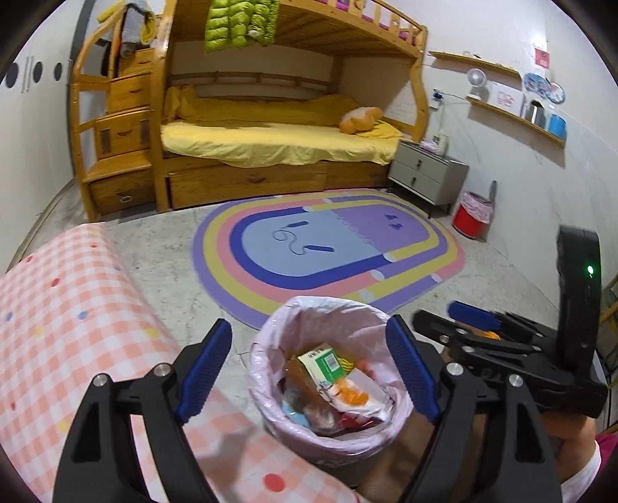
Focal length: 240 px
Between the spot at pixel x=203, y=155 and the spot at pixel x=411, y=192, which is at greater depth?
the spot at pixel x=411, y=192
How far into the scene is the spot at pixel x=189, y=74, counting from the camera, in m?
1.56 metres
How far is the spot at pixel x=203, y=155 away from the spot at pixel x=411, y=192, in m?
1.57 metres
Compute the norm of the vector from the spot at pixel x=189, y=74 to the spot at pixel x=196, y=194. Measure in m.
1.65 metres
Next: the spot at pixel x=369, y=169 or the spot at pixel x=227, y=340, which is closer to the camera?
the spot at pixel x=227, y=340
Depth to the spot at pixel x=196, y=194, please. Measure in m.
1.10 metres
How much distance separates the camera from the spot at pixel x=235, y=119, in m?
1.67 metres
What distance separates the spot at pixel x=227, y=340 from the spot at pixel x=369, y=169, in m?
1.69 metres
